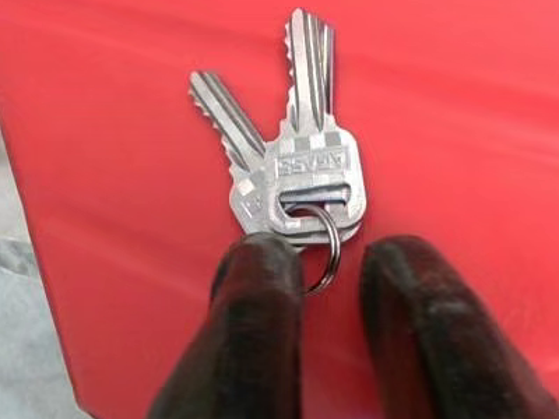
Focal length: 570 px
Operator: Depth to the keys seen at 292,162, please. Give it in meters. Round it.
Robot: 0.12 meters
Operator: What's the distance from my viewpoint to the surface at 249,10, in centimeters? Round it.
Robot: 13 centimeters
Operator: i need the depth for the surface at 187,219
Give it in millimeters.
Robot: 125 millimeters
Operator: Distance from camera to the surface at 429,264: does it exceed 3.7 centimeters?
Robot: yes
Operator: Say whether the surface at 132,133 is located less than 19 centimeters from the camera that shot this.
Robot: yes
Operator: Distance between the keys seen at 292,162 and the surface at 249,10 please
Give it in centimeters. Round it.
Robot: 4 centimeters
